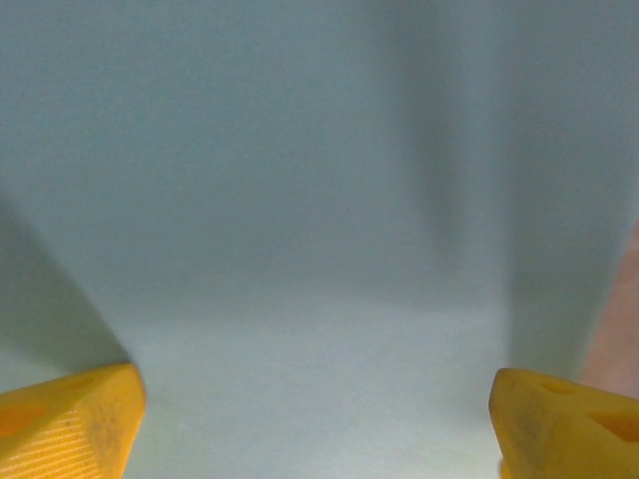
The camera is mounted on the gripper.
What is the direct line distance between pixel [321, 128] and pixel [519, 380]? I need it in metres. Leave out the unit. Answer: 0.068
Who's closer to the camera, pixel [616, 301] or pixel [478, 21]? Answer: pixel [478, 21]
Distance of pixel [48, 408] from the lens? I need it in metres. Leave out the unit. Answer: 0.070
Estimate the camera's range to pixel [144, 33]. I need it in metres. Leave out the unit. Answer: 0.070
